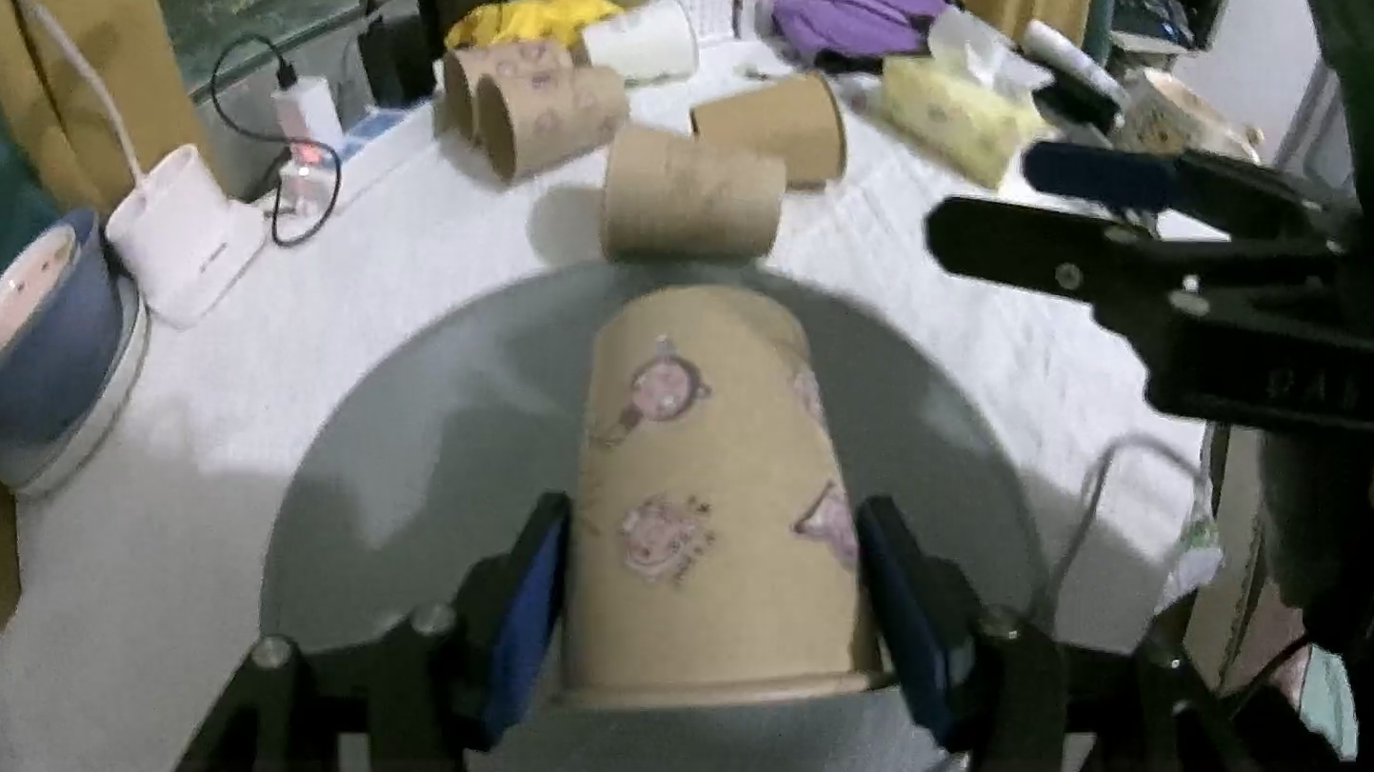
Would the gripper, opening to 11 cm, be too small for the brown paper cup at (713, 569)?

nope

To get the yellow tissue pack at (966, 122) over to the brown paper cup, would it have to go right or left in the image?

left

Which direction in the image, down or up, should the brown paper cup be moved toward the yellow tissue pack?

up

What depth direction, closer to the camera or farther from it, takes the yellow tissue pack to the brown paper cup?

closer

